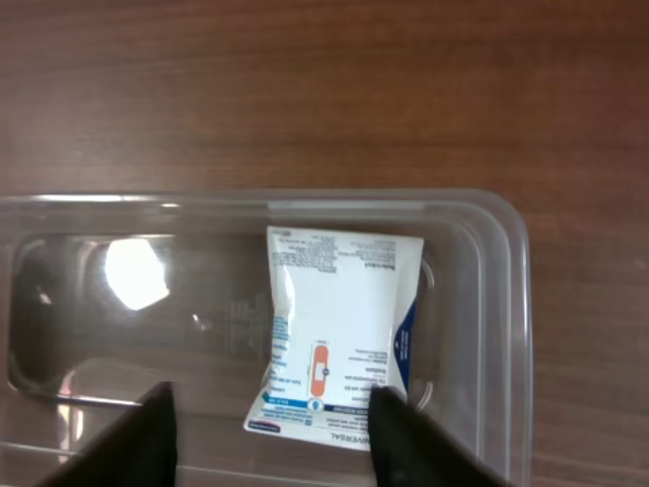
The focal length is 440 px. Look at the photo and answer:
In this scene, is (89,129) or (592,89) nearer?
(592,89)

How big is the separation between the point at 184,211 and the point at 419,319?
161mm

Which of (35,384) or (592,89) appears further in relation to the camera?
(35,384)

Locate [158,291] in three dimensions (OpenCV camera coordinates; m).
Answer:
(-0.108, 0.031, 0.278)

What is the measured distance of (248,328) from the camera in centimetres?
27.0

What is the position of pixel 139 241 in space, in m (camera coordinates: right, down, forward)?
(-0.123, -0.001, 0.281)

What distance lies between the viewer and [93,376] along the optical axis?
278mm

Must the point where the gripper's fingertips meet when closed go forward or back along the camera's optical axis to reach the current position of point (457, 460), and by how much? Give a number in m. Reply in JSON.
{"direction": "back", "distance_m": 0.031}

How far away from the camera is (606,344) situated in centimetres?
25.1

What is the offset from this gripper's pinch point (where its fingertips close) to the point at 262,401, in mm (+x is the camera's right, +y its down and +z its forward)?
(-23, 47, 129)

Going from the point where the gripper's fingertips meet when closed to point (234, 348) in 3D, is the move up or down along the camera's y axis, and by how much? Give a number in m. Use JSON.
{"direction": "down", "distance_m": 0.031}

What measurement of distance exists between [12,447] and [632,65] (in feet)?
1.49

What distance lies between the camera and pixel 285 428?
219mm

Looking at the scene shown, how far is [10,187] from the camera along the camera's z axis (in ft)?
0.97

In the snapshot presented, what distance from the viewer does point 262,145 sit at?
27.7 centimetres

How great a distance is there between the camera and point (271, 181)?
275 millimetres

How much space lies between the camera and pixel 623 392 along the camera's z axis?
24.9 centimetres

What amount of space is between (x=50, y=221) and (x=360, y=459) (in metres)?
0.26

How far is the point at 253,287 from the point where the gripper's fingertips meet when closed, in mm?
181

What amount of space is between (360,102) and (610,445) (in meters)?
0.24

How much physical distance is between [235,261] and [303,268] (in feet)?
0.22

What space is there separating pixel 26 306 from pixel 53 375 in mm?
52

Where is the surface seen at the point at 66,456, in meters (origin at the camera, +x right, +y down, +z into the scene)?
(-0.172, 0.143, 0.277)

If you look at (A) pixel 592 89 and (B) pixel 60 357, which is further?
(B) pixel 60 357

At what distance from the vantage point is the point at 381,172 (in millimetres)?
269
